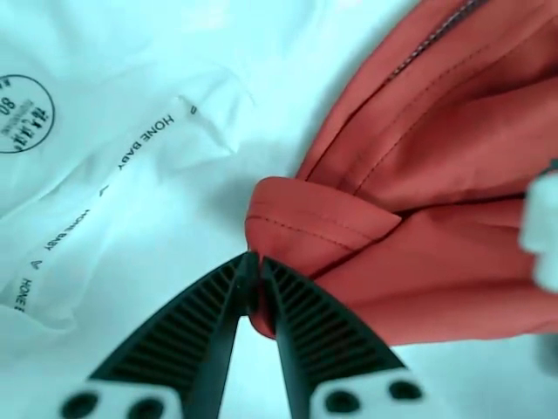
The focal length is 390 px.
Query: Along the viewing direction, how far away is the white shirt at (132, 131)? I need it in mm.
Result: 137
Query: Along the viewing direction, how far away is the point at (122, 334)? I need it in mm.
Result: 185
Query: Along the viewing direction, how far away is the point at (36, 308)? I need it in mm.
Result: 171
Query: Along the viewing direction, how far away is the point at (185, 95)? I need it in mm.
Result: 133
Query: Along the viewing direction, how far away is the point at (238, 41)? I need it in mm.
Result: 124
